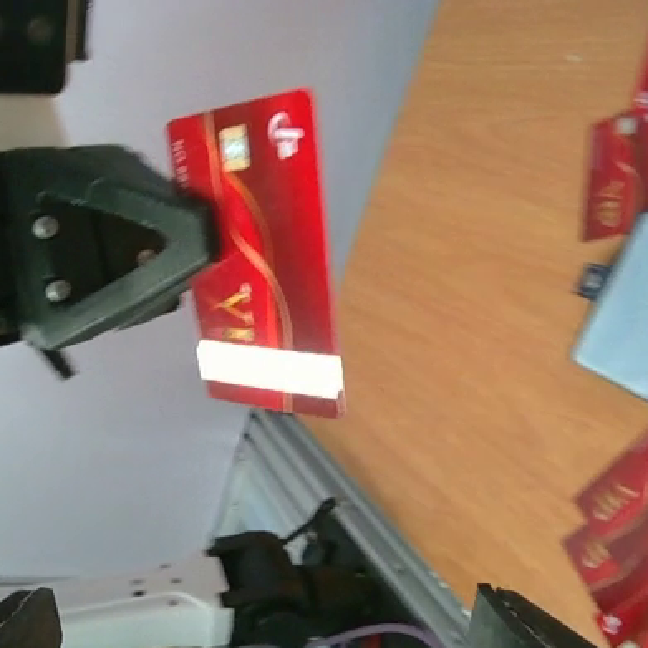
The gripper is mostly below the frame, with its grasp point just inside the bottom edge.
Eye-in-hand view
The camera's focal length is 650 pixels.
EE vertical move in image to aim at the red credit card at (244, 156): up
remaining TCP advance to the red credit card at (244, 156): 111 millimeters
the red credit card at (244, 156) offset from gripper (L/R): left: 6 millimeters
